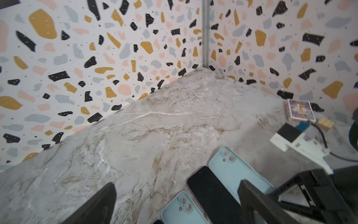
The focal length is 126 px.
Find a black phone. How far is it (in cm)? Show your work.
Pixel: (211, 192)
Edges: (203, 209), (228, 192)
Apparent span = sqrt((228 - 203)^2 + (209 - 192)^2) = 30 px
Real span ≈ 7.2 cm
Depth = focal length * real span / apparent span = 126 * 7.2 / 30 = 30.2 cm
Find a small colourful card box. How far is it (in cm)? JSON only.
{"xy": [299, 110], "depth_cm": 40.5}
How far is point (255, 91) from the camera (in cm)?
52.8
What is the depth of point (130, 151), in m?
0.419
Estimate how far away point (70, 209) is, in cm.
32.7
